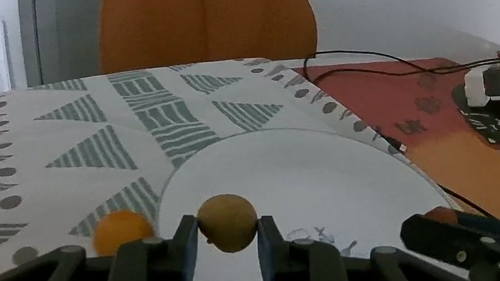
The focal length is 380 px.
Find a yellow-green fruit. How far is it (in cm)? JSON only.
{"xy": [226, 219], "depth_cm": 13.6}
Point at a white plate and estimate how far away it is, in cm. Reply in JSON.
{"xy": [324, 187], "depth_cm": 29.4}
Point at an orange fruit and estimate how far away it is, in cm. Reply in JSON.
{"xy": [119, 228], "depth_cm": 21.8}
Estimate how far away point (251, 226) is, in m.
0.137
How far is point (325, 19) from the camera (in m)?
1.136
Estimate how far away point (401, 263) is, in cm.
8.7
